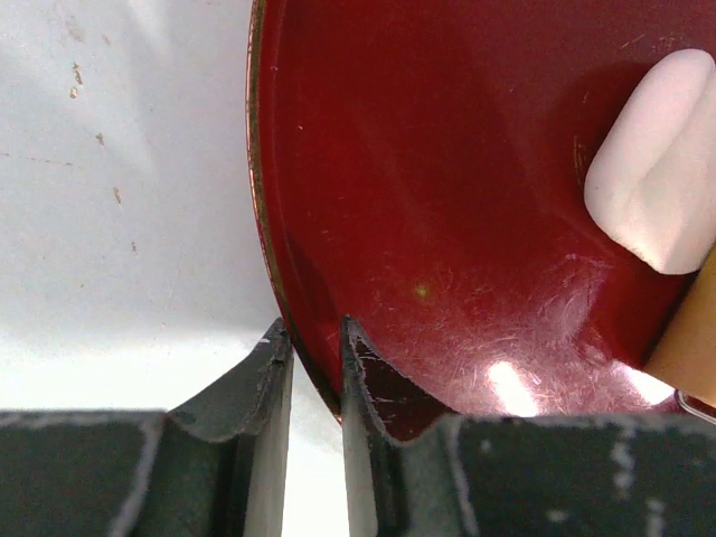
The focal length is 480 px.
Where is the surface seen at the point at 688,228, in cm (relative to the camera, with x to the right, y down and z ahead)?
(12.5, -1.5, 19.1)

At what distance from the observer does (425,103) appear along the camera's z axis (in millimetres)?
146

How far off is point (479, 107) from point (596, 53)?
0.156ft

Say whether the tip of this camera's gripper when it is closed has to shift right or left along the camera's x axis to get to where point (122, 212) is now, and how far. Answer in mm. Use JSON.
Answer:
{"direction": "left", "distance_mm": 51}

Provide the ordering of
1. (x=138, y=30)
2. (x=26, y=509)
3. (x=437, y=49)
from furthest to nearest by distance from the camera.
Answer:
(x=437, y=49) > (x=138, y=30) > (x=26, y=509)

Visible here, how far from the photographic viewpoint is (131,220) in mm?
127

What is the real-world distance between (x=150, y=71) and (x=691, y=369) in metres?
0.22

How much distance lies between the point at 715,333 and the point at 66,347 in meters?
0.23

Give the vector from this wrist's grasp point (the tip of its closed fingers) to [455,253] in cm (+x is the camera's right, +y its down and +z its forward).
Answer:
(4.5, -2.4, 1.5)

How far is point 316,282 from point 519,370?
9.1 centimetres

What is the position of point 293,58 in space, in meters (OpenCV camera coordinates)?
(-0.017, -0.056, 0.127)

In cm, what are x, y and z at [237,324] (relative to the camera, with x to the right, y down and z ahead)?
(-3.7, 1.7, 14.6)

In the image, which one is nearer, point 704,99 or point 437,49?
point 437,49

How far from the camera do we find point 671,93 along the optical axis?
16.0 centimetres

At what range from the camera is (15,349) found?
4.90 inches

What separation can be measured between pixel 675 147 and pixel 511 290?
0.07 metres

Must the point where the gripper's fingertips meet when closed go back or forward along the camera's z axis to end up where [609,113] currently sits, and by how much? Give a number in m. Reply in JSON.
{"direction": "forward", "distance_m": 0.024}

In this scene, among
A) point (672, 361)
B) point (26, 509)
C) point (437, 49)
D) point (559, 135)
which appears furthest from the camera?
point (672, 361)

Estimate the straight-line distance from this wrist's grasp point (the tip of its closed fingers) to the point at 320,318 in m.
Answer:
0.004

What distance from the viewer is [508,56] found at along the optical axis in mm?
153

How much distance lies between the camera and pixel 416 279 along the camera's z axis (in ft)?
0.53

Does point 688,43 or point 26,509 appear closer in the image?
point 26,509

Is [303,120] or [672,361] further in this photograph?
[672,361]

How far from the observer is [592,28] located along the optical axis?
0.529 ft

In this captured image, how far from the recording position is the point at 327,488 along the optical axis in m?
0.17

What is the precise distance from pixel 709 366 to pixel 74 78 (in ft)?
0.77

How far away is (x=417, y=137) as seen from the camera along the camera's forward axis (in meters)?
0.15
